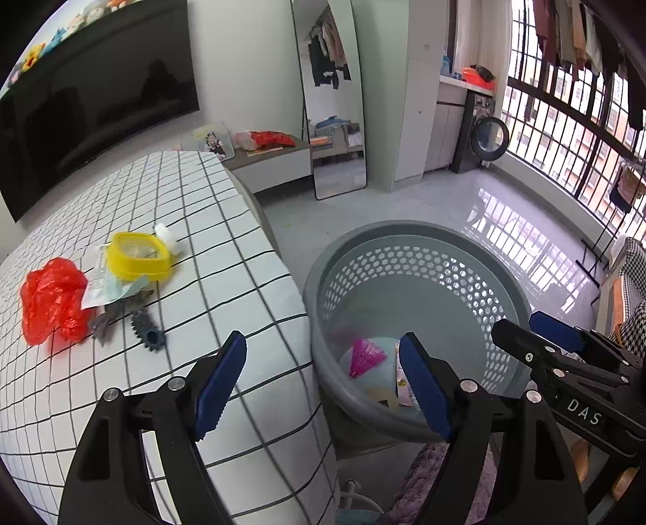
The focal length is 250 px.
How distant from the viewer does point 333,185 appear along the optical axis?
159.4cm

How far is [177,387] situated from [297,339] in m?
0.116

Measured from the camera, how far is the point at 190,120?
1036 mm

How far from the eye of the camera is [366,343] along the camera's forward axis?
1.445 feet

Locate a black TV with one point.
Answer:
[93, 101]

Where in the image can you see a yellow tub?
(135, 257)

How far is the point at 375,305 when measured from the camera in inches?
15.45

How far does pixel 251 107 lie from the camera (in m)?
1.173

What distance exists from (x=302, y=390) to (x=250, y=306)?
78mm

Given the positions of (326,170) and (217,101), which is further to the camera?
(326,170)

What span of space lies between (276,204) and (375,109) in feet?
3.004

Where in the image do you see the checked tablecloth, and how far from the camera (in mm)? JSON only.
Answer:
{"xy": [210, 226], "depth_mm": 264}

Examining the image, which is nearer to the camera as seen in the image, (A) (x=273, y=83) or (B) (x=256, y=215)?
(B) (x=256, y=215)

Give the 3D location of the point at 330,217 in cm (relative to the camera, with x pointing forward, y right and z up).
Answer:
(146.7, 4.1, 32.0)

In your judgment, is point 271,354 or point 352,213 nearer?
point 271,354

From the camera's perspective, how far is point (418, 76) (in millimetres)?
1061

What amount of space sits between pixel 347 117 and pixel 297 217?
0.737 metres

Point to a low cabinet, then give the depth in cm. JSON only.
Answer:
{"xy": [275, 160], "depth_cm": 126.3}

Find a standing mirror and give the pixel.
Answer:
(331, 101)

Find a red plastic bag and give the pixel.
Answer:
(51, 295)

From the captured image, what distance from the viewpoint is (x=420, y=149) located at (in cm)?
151.8

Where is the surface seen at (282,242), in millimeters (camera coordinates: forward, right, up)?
(1317, -220, 151)

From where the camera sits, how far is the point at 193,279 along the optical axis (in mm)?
211
